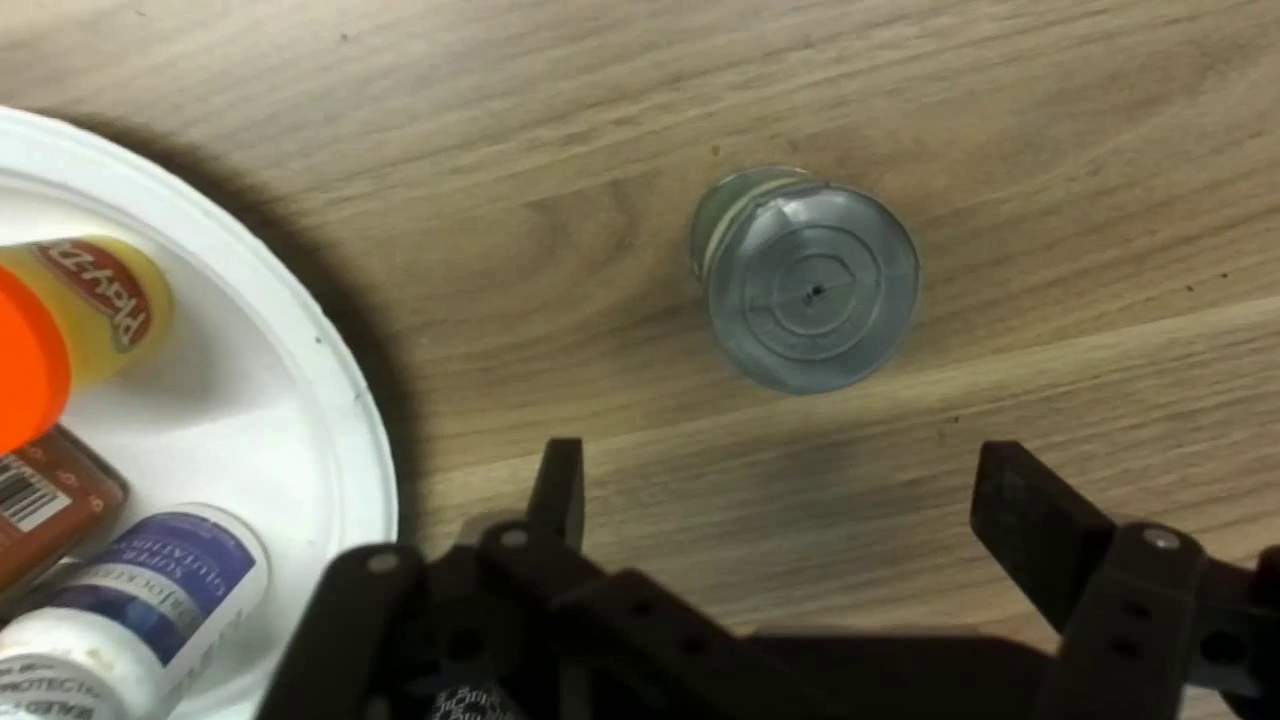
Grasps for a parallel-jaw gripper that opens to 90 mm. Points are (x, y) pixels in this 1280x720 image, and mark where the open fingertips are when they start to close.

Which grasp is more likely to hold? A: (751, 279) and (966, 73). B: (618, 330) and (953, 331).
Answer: B

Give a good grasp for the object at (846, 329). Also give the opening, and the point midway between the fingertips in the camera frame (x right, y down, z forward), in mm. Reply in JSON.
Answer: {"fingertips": [[691, 356], [897, 171]], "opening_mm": 67, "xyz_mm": [36, -24, 182]}

